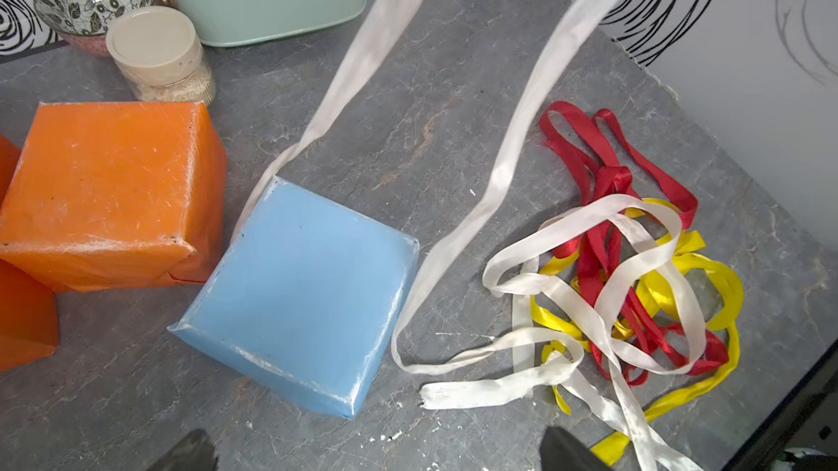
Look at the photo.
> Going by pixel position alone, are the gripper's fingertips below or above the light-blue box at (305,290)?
Below
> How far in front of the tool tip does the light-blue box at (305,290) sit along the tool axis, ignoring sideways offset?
Approximately 14.9 centimeters
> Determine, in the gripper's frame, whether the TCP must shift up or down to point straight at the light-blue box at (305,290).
Down
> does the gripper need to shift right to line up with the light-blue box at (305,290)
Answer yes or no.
No
